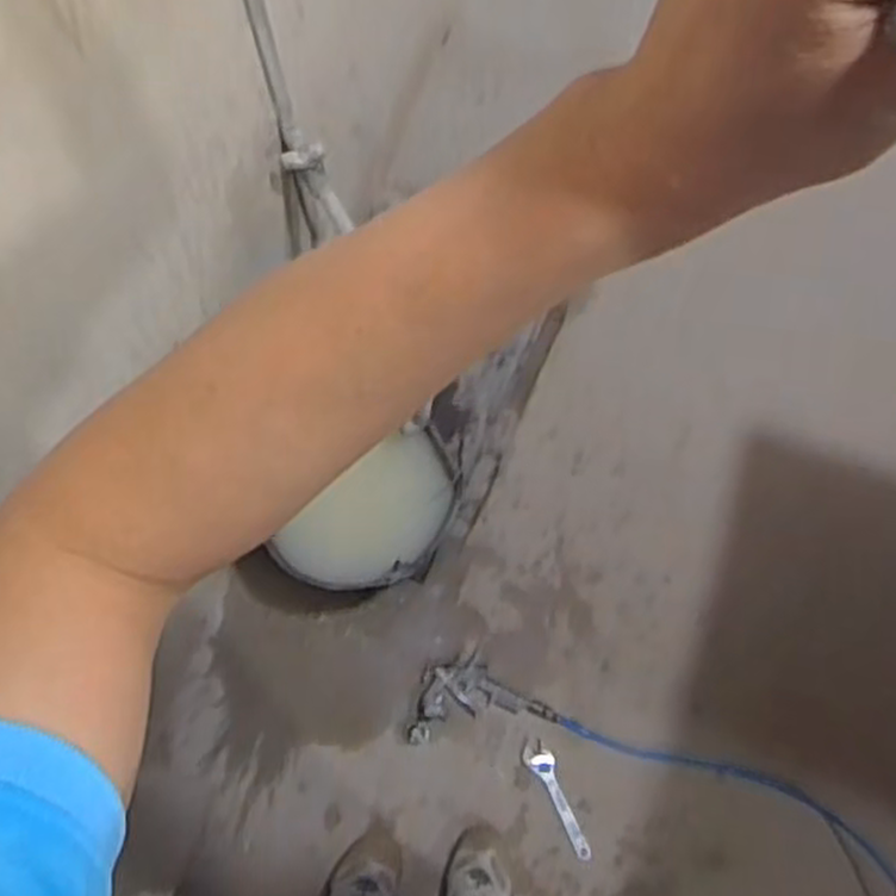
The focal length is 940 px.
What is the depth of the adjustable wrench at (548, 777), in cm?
149.2
